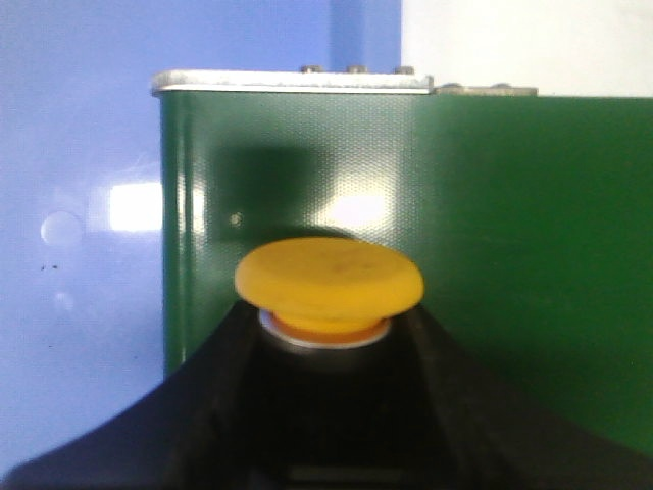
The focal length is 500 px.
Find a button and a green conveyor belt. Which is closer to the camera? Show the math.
Button: at (329, 284), depth ≈ 10.7 cm
Green conveyor belt: at (490, 245), depth ≈ 15.3 cm
Comparison: 10.7 < 15.3
Answer: button
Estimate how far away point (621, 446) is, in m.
0.07
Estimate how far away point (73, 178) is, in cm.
20.6
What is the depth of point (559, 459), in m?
0.06
